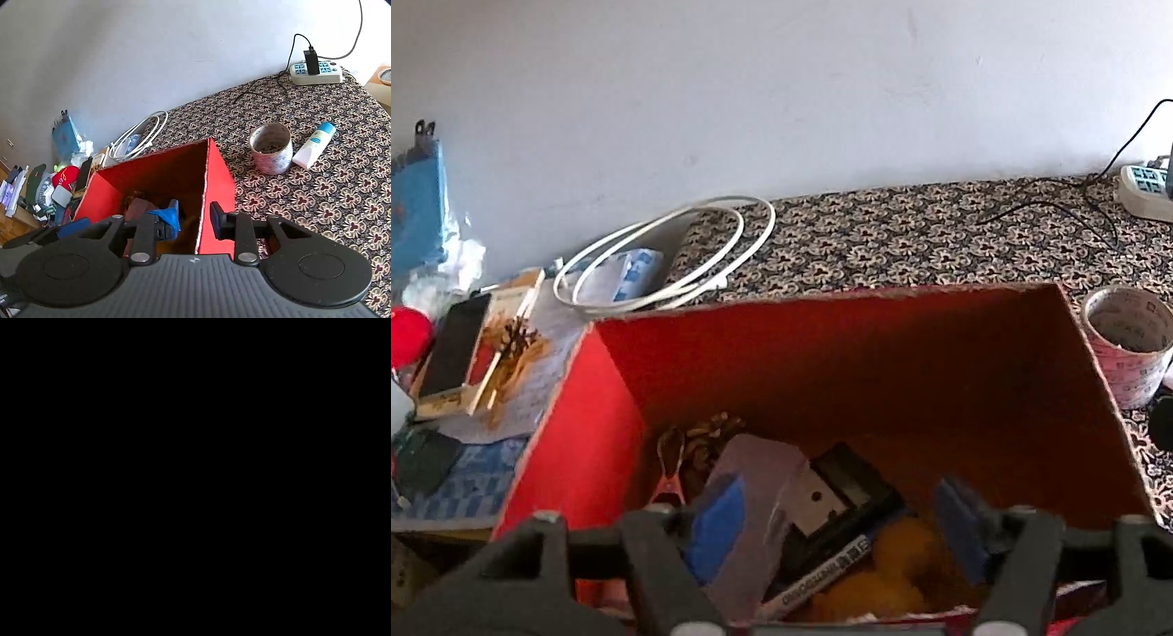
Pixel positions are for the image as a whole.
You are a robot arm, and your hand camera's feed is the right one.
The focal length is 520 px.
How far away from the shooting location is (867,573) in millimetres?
251

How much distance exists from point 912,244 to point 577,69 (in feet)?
1.64

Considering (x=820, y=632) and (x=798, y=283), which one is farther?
(x=798, y=283)

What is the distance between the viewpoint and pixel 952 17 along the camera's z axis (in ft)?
1.69

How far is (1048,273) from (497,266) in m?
0.85

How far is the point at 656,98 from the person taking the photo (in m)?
0.62

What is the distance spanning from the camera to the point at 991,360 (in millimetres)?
302

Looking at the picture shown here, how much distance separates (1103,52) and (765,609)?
701 millimetres

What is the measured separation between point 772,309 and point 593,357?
121 mm

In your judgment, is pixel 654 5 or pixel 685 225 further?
pixel 685 225

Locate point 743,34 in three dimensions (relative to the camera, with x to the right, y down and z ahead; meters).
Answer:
(-0.057, -0.348, 0.562)

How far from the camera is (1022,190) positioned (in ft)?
1.95

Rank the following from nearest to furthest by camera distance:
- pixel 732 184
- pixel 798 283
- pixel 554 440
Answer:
pixel 554 440
pixel 798 283
pixel 732 184

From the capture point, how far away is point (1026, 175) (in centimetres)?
62.4

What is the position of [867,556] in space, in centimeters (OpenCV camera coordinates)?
(4.7, 13.6, 26.7)

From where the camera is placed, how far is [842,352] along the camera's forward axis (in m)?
0.31

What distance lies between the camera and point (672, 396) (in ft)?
1.15

